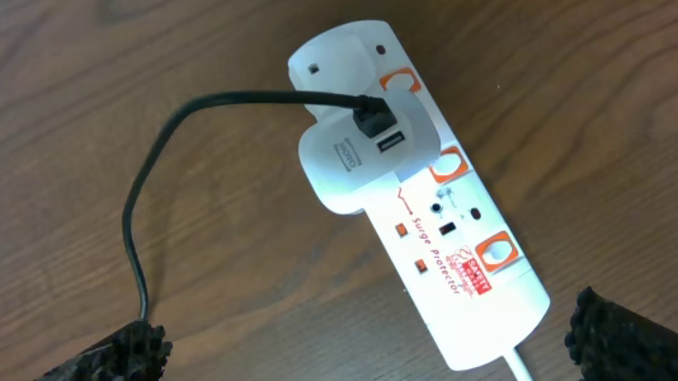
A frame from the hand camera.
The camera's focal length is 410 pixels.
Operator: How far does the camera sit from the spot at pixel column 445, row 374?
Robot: 23.9 centimetres
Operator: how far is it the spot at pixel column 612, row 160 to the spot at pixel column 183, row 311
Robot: 28.3 centimetres
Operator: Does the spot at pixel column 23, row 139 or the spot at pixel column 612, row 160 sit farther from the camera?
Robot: The spot at pixel column 23, row 139
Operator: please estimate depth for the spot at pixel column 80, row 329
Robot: 28.5 centimetres
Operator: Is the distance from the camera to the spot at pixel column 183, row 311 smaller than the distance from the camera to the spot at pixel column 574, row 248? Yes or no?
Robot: No
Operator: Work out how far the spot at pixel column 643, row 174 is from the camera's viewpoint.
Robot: 23.2 centimetres
